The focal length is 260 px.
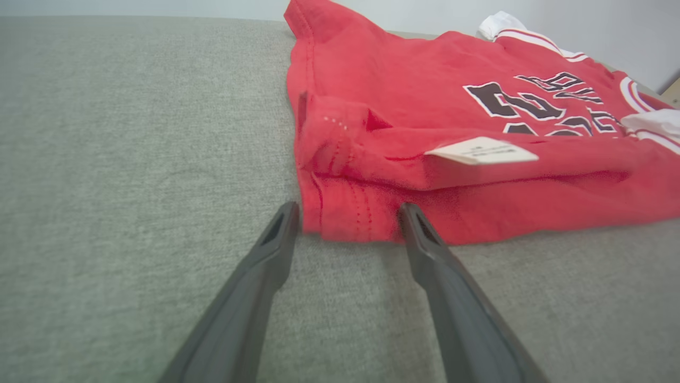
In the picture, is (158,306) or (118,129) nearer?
(158,306)

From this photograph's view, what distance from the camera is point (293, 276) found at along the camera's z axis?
9.3cm

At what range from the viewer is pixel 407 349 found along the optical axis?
0.086 meters

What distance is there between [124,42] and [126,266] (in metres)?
0.181

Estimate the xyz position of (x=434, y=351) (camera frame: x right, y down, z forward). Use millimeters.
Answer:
(32, 57, 87)

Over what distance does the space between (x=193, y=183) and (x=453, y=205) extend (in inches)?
4.48

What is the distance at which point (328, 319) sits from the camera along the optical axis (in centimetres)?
8.7

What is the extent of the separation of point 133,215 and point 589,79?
401 mm

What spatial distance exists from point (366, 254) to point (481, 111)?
141mm

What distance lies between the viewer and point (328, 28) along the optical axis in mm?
199

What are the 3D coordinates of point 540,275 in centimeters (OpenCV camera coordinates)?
(9.0, 4.1, 11.4)

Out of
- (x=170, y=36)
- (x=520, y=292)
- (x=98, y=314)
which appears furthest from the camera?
(x=170, y=36)

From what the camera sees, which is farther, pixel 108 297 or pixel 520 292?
pixel 520 292

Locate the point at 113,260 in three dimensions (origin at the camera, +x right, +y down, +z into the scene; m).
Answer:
(-0.077, 0.026, 0.085)

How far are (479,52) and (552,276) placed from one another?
0.232m

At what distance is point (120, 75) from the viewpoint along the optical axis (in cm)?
15.0

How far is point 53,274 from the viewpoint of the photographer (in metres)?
0.079

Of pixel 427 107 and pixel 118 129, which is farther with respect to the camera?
pixel 427 107

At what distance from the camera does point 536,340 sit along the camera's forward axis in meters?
0.097

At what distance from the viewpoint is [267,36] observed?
22.1 centimetres

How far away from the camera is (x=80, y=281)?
0.080 meters

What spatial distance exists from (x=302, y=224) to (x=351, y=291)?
3.2cm

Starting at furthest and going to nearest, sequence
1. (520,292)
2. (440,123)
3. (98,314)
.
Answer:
(440,123) → (520,292) → (98,314)
